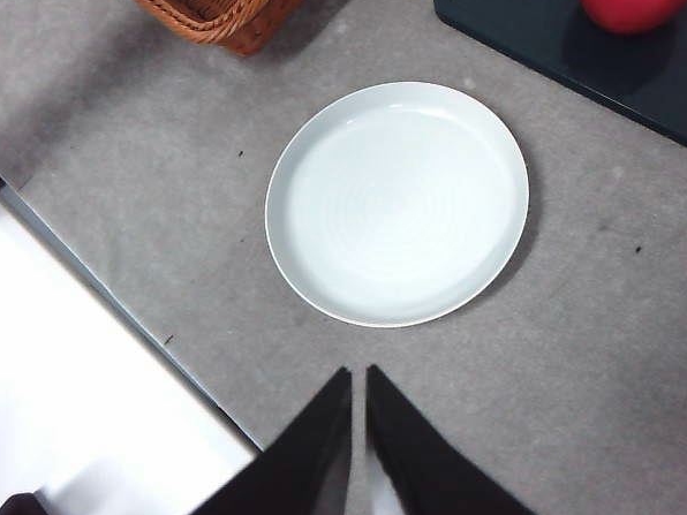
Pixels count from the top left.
**Question:** Given the surface at (427, 407) and the surface at (1, 297), return the one closer to the camera. Tell me briefly.
**Answer:** Pretty sure it's the surface at (427, 407).

**Question:** Given the surface at (365, 495) and the surface at (69, 307), return the one closer to the camera. Tell me briefly.
**Answer:** Pretty sure it's the surface at (365, 495).

**Question:** Given the surface at (643, 196) and the surface at (389, 38), return the one closer to the camera. Tell me briefly.
**Answer:** Pretty sure it's the surface at (643, 196).

